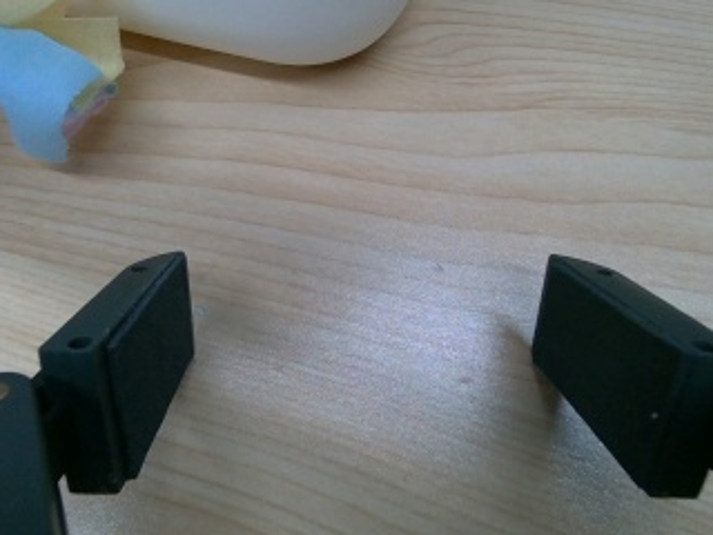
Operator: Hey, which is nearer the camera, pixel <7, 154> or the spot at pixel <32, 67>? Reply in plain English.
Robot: The spot at pixel <32, 67>, it seems.
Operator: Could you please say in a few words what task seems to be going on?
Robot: Unclear; perhaps tabletop pick-and-place
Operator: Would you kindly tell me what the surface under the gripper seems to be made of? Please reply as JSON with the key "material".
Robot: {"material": "wood or wood-effect laminate"}
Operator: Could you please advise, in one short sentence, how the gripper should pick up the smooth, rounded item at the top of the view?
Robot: Open the jaws wide enough, then close them gently and evenly on its sides so it doesn't slip.
